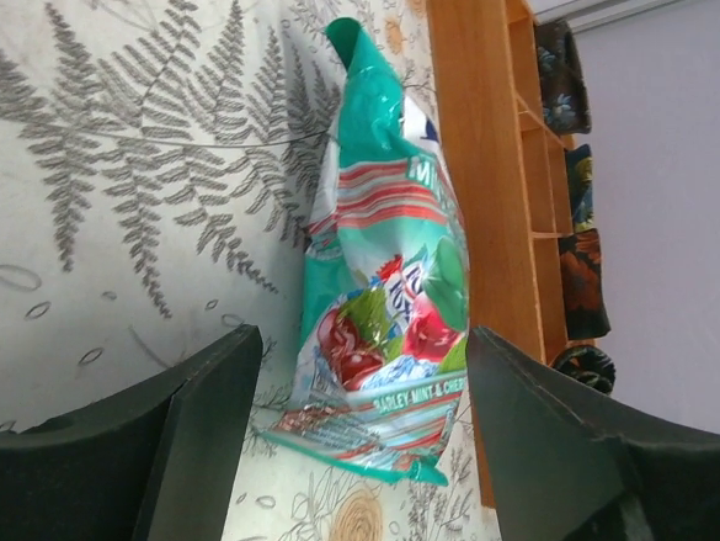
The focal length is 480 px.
Q1. Report the point-to-point distance between point (619, 300) and point (645, 275). (in centimetres)
A1. 3.8

Q2. Report the point-to-point distance between point (161, 162) and point (73, 122). (in centimetres)
A2. 2.4

Q3. Report the point-to-point distance between point (123, 217) and point (478, 146). (in centimetres)
A3. 22.9

Q4. Tell me how far into the scene point (73, 122) sits, measured from the camera. (in centimetres)
A4. 11.5

Q5. Depth difference? point (478, 146) vs. point (85, 312). (in centimetres)
A5. 18.4

Q6. How much farther from the camera is point (619, 300) than point (161, 162)? (in centimetres)
A6. 39.5

